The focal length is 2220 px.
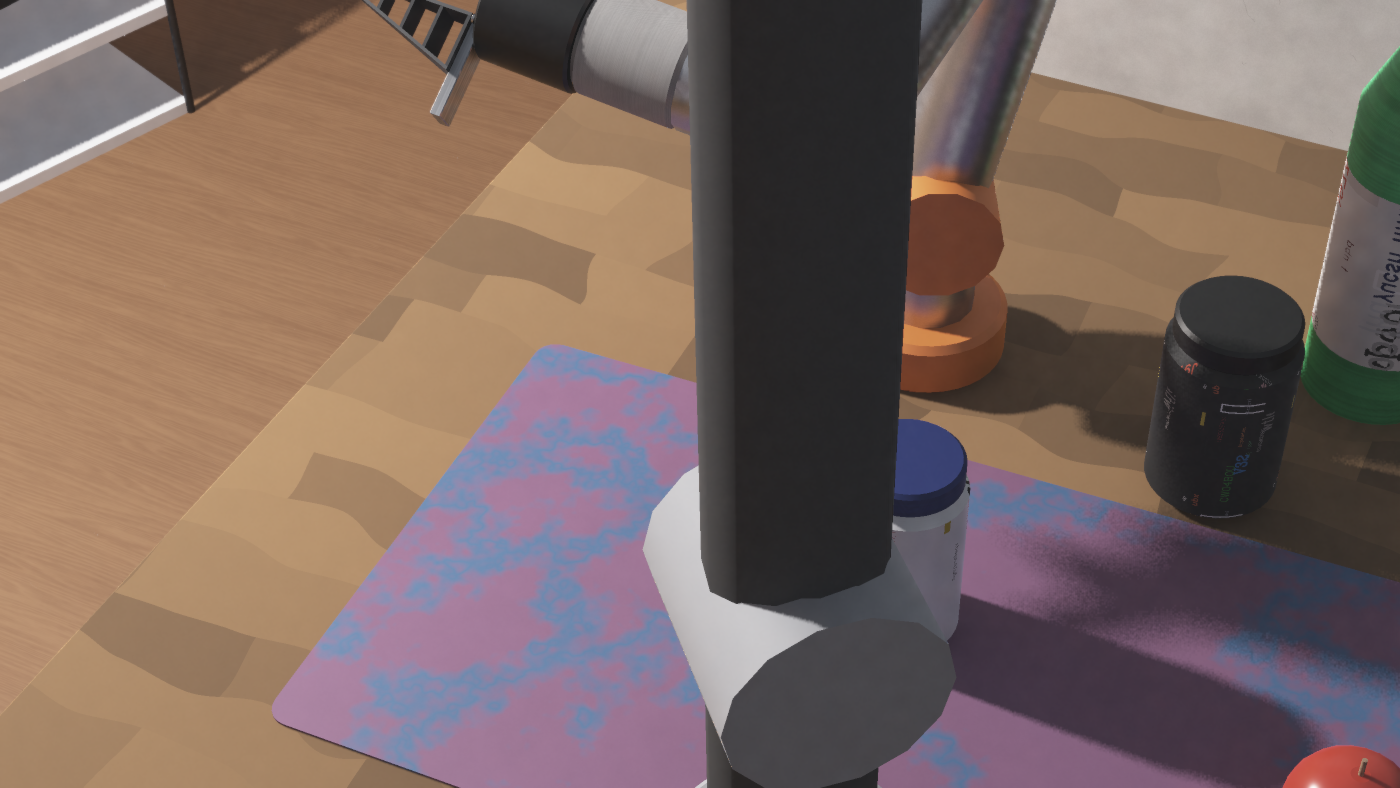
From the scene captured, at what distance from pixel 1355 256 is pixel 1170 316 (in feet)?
0.497

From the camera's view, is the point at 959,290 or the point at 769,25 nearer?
the point at 769,25

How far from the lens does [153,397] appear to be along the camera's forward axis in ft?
7.393

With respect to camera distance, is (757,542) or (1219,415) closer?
(757,542)

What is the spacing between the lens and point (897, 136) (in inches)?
27.38

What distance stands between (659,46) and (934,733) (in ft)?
1.169

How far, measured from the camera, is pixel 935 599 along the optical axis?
108.6 centimetres

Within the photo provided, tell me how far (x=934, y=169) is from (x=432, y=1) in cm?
28.1

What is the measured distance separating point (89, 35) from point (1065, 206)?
1445mm

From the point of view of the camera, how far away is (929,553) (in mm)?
1061

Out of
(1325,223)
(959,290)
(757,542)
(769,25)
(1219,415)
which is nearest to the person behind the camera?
(769,25)

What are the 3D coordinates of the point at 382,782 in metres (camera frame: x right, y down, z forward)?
(-0.152, 0.186, 1.065)

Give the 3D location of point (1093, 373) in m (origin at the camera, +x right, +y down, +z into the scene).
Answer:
(0.226, -0.012, 1.276)

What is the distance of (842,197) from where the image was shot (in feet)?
2.280

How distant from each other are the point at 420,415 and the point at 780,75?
24.88 inches

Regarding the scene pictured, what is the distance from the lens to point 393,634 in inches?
44.64

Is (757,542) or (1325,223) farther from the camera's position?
(1325,223)

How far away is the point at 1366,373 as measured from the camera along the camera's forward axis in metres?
1.219

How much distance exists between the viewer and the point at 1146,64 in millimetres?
1459

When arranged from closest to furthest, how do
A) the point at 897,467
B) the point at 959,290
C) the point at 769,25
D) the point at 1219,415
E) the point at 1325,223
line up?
the point at 769,25
the point at 897,467
the point at 1219,415
the point at 959,290
the point at 1325,223

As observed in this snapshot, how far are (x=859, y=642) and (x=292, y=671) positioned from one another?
1.325 ft

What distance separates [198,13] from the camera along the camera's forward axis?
9.144 feet

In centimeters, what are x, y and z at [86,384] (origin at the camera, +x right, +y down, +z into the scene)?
(-62.6, -1.0, 227.0)
